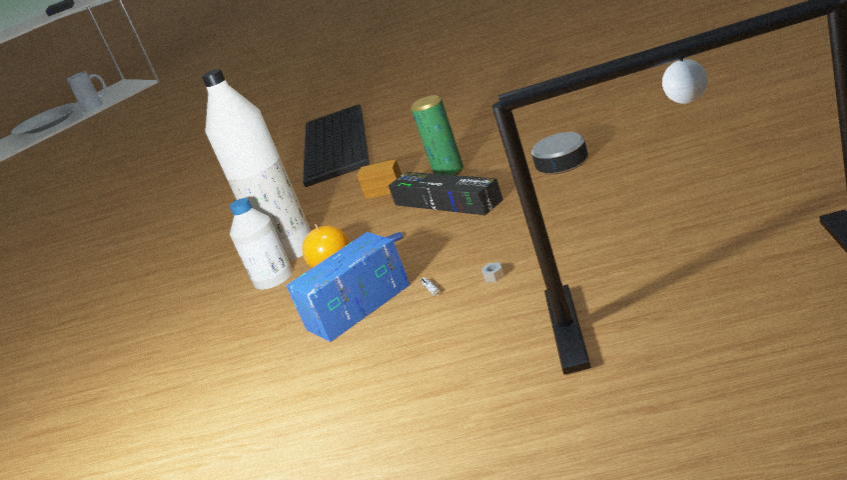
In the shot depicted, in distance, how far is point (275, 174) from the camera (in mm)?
1357

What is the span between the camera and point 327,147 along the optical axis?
1.778 m

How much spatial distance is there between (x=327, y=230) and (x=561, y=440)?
56.6cm

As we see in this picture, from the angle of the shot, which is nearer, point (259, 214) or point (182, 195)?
point (259, 214)

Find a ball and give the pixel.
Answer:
[684, 81]

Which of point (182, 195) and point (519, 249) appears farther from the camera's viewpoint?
point (182, 195)

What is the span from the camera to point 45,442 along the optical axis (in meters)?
1.159

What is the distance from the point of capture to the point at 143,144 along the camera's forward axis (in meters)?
2.323

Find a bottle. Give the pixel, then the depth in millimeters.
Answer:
(253, 161), 1331 millimeters

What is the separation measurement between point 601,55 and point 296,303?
93.3cm

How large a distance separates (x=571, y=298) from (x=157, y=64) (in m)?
2.597

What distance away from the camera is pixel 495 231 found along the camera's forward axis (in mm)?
1273

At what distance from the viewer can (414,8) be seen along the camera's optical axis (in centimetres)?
271.1

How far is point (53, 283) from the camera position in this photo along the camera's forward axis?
165.1 centimetres

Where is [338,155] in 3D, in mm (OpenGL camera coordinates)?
(-166, 164, -1718)

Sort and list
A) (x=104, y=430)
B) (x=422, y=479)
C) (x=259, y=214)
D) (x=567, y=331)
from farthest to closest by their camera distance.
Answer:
(x=259, y=214) > (x=104, y=430) > (x=567, y=331) > (x=422, y=479)

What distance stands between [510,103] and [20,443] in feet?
2.632

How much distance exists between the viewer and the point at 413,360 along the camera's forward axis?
1.054 m

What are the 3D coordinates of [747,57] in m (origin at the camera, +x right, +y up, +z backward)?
(0.564, 0.317, -1.539)
